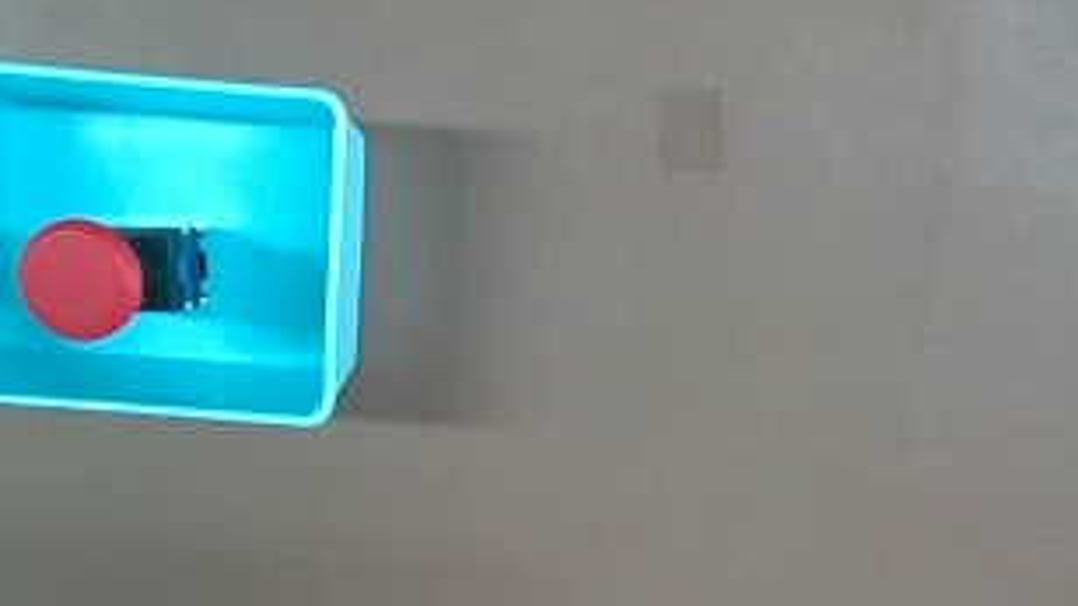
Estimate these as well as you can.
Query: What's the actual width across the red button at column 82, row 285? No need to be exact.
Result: The real width of the red button at column 82, row 285 is roughly 4 centimeters.
